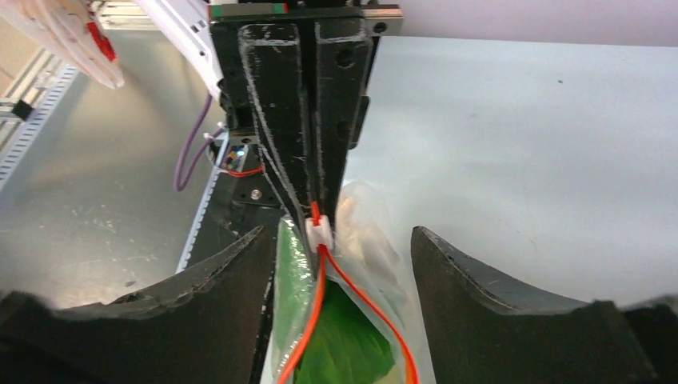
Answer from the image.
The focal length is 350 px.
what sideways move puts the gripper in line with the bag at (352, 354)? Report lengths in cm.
0.6 cm right
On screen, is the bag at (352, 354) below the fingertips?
yes
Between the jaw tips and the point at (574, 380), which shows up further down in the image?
the point at (574, 380)
